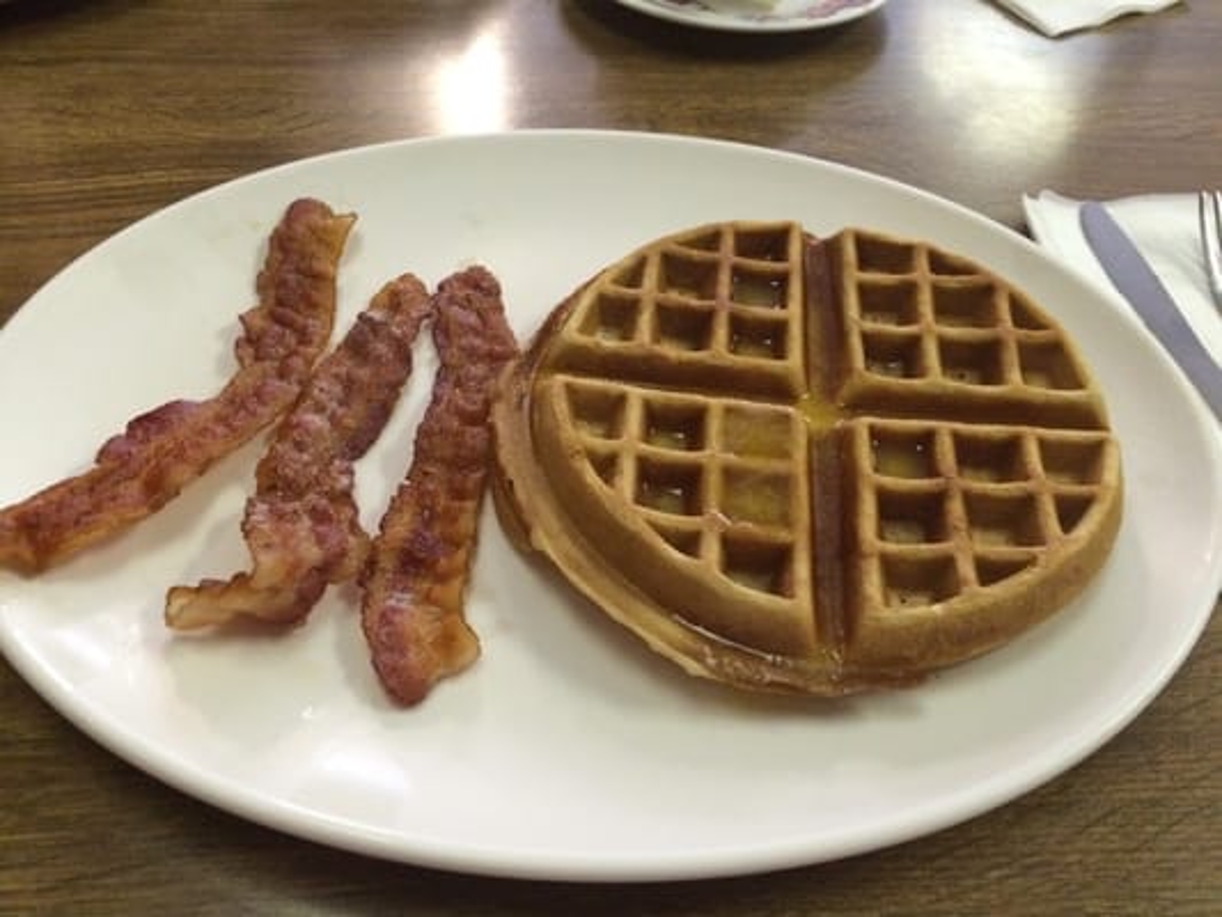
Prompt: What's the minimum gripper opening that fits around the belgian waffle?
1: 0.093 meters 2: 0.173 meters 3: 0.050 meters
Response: 2

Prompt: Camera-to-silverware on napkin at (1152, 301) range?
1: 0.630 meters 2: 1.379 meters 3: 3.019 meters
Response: 1

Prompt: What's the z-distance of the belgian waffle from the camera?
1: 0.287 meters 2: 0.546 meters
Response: 2

